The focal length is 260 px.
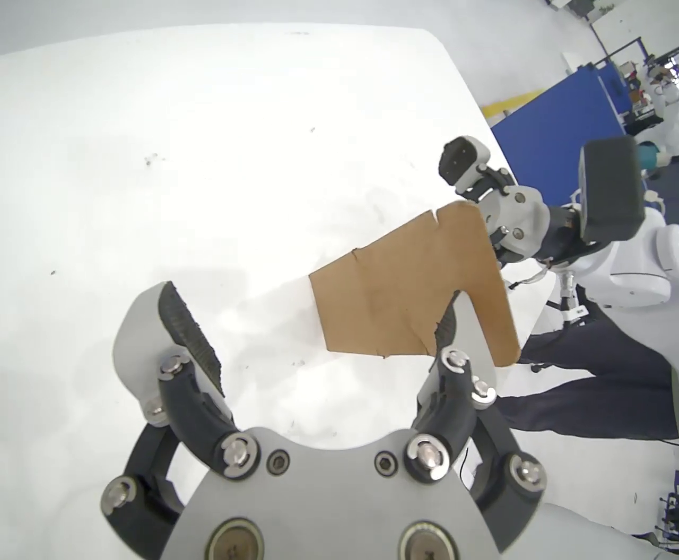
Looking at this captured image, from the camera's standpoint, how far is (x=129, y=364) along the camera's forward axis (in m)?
0.07

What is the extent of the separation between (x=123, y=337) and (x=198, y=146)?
21.8cm

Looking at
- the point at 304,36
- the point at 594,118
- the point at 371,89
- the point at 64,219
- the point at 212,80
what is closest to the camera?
the point at 64,219

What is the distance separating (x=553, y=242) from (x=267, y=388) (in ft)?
1.00

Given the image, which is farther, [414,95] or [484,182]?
[414,95]

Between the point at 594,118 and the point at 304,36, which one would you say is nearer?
the point at 304,36

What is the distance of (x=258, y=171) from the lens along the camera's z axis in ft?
0.83

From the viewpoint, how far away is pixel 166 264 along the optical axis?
0.20m

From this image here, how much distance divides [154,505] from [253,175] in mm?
254

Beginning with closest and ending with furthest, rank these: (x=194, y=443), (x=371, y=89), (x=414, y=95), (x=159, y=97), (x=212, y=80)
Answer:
1. (x=194, y=443)
2. (x=159, y=97)
3. (x=212, y=80)
4. (x=371, y=89)
5. (x=414, y=95)

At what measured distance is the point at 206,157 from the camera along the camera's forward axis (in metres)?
0.23

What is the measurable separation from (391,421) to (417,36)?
64.9 centimetres

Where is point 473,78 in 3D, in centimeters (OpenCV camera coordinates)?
(123.1, -178.1, 205.6)

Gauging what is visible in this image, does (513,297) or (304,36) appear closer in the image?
(304,36)

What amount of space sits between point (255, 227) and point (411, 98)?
0.36 metres

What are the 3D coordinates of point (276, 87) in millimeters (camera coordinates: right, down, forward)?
(-62, -226, 281)

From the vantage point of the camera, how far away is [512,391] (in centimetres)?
150.9

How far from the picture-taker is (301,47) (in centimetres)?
30.9

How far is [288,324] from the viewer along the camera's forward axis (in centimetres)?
24.2

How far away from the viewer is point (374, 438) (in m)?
0.26

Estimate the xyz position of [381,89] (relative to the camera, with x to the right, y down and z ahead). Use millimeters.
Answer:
(76, -294, 369)

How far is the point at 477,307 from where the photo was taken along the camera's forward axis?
129 millimetres

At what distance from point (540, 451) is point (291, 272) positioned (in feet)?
7.45
